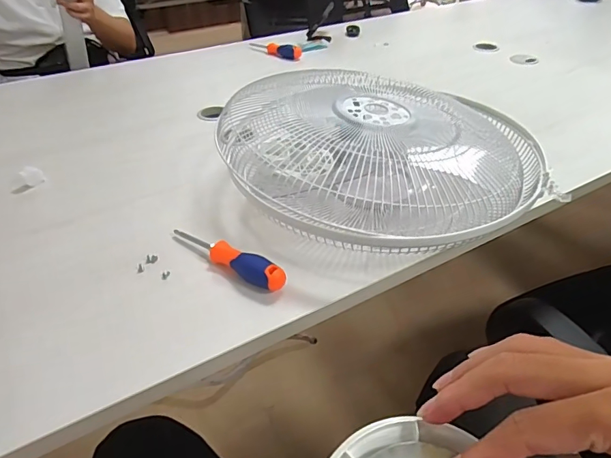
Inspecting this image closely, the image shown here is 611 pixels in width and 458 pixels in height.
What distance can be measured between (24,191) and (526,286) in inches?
61.34

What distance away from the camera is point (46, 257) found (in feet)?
1.90

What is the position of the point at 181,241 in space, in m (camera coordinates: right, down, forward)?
(-0.166, 0.017, 0.604)

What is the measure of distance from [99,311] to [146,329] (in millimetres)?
66

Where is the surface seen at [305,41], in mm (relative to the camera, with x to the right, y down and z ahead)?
(1, -554, 1335)

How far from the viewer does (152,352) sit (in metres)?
0.48

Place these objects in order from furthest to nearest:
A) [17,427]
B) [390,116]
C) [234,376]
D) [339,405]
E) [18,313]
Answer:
1. [234,376]
2. [339,405]
3. [390,116]
4. [18,313]
5. [17,427]

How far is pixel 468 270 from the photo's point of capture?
1.84 metres

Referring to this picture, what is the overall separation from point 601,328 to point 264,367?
97.4cm

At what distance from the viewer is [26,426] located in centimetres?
40.4

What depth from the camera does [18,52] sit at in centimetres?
143.1

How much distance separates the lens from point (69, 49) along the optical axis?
4.330 ft

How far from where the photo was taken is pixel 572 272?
5.346 ft

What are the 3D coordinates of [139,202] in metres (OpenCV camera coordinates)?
(-0.255, -0.040, 0.691)

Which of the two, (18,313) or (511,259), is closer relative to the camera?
(18,313)

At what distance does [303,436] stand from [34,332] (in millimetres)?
839

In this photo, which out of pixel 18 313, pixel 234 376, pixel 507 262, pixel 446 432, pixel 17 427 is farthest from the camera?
pixel 507 262

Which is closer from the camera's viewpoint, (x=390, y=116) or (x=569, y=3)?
(x=390, y=116)

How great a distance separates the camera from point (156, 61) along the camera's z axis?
1.32 metres

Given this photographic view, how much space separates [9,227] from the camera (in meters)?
0.63

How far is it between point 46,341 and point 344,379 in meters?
0.95

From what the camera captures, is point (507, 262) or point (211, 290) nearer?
point (211, 290)

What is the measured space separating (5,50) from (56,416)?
4.755 ft
